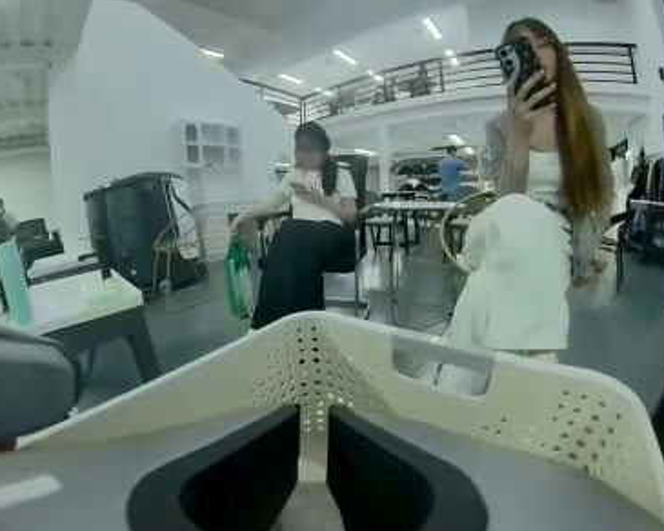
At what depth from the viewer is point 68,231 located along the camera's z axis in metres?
2.099

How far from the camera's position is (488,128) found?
0.743 metres

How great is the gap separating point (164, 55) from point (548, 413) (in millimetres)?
4717

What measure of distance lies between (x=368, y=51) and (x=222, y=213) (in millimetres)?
5351

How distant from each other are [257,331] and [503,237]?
0.591 meters

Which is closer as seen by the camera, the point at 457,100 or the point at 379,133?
the point at 457,100

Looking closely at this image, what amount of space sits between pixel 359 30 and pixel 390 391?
24.099 ft

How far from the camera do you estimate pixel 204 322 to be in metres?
1.654

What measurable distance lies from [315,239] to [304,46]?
7.064m

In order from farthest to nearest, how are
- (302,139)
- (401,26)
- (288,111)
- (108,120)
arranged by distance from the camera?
1. (288,111)
2. (401,26)
3. (108,120)
4. (302,139)

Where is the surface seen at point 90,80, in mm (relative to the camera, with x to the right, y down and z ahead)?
(-2676, -2113, 2100)

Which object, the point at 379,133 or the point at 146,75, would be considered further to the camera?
the point at 379,133

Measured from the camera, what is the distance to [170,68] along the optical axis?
2.965 m

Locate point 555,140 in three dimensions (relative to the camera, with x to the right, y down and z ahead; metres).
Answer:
(0.562, -0.313, 0.555)

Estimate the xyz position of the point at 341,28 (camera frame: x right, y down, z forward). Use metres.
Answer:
(0.272, -5.381, 5.141)

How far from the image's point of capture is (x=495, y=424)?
157 mm

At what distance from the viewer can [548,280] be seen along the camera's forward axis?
1.825 feet

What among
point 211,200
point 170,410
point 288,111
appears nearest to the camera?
point 170,410

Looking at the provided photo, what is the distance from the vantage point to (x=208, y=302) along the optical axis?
1.982 m

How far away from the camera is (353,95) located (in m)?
6.382

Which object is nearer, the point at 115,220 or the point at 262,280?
the point at 262,280

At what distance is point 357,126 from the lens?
6409 mm

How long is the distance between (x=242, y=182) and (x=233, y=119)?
104.7cm
